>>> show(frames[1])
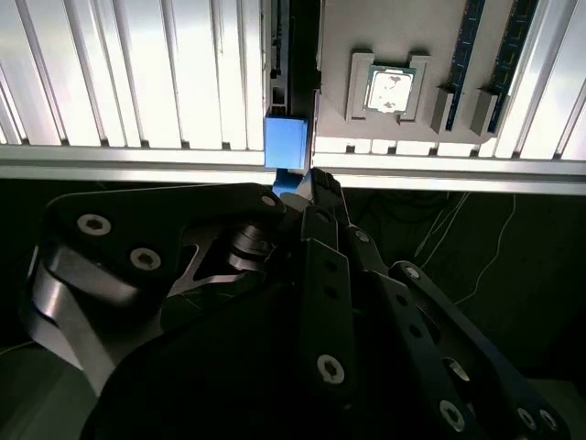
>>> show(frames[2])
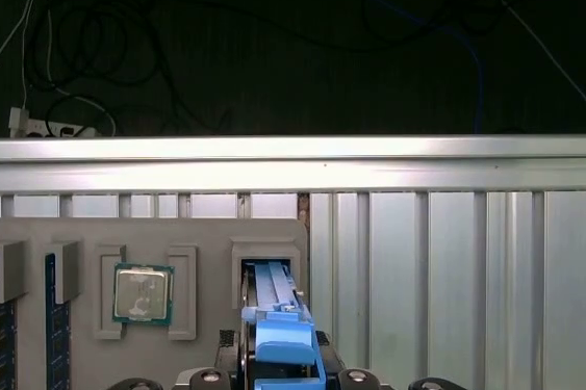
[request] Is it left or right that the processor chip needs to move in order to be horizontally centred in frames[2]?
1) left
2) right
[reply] 2
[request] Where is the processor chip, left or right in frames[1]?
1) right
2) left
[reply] 1
